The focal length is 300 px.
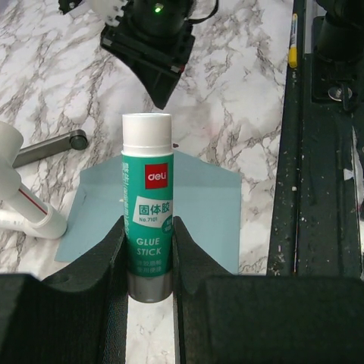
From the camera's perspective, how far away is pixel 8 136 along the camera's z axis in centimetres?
26.1

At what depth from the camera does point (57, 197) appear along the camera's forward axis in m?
0.405

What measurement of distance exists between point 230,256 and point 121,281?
27.4 cm

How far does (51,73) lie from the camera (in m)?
0.564

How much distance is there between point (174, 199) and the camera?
0.379 meters

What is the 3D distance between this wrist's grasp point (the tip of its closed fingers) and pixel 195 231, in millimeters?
209

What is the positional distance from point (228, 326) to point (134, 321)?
0.051 metres

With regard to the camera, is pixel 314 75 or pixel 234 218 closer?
pixel 234 218

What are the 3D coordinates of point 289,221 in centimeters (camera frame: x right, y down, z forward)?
(12.3, 4.6, 34.9)

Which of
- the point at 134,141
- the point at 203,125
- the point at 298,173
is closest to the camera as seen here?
the point at 134,141

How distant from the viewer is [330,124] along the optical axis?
40.9 cm

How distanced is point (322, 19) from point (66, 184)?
50.4 cm

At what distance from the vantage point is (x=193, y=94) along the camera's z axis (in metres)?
0.476

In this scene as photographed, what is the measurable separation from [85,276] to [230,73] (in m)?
0.472

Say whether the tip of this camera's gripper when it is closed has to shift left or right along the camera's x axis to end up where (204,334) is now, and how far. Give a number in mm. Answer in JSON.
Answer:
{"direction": "right", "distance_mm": 17}

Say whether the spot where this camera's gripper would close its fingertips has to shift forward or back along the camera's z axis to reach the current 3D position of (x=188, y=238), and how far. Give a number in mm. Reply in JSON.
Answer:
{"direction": "back", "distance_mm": 36}

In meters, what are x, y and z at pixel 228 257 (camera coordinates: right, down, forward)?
(0.051, 0.083, 0.330)

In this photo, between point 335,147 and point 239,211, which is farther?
point 335,147

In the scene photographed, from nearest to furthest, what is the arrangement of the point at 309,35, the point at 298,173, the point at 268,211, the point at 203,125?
the point at 268,211 < the point at 298,173 < the point at 203,125 < the point at 309,35

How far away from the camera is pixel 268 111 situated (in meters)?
0.435

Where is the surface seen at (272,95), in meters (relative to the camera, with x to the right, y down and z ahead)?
(0.134, -0.128, 0.450)

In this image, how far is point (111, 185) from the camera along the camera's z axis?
402mm

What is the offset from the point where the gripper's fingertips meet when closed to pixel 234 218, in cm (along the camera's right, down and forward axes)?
(7.7, 2.2, 20.6)

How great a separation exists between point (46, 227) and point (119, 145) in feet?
0.533

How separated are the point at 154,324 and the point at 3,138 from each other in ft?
0.757

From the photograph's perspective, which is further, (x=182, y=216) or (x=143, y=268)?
(x=182, y=216)

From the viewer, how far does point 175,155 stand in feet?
1.360
